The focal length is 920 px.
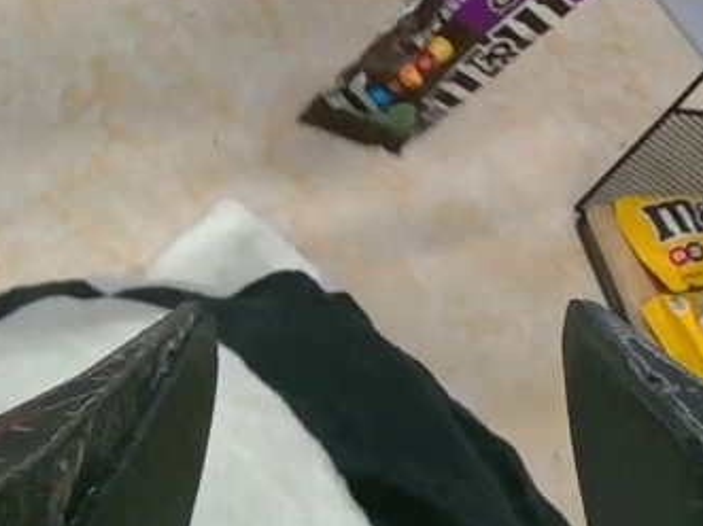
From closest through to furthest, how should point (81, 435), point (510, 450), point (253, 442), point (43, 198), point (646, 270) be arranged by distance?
point (81, 435) < point (253, 442) < point (510, 450) < point (43, 198) < point (646, 270)

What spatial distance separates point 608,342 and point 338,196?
357mm

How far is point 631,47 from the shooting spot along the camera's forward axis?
635mm

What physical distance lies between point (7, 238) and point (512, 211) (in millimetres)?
261

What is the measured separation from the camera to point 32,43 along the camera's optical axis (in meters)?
0.459

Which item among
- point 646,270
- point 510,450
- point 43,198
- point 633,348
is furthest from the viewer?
point 646,270

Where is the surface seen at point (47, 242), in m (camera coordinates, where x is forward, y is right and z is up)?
(0.404, -0.129, 0.009)

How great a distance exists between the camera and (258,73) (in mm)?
500

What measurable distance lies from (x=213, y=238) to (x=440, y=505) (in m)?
0.199

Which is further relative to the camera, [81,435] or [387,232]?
[387,232]

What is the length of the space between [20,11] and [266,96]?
13.0 cm

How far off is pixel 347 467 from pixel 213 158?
0.820ft

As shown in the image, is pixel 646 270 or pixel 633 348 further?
pixel 646 270

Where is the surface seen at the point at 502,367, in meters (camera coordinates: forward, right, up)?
(0.450, 0.074, -0.051)

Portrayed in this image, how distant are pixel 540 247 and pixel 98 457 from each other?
42.7 cm

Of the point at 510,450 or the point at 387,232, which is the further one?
the point at 387,232

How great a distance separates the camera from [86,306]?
29.0 centimetres

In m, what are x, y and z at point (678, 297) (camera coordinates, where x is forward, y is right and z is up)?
(0.464, 0.169, -0.018)

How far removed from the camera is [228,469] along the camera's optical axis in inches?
8.63

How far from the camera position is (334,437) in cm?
24.9

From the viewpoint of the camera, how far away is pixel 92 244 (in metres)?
0.411

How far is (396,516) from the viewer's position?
23.8 centimetres

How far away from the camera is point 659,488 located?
97mm
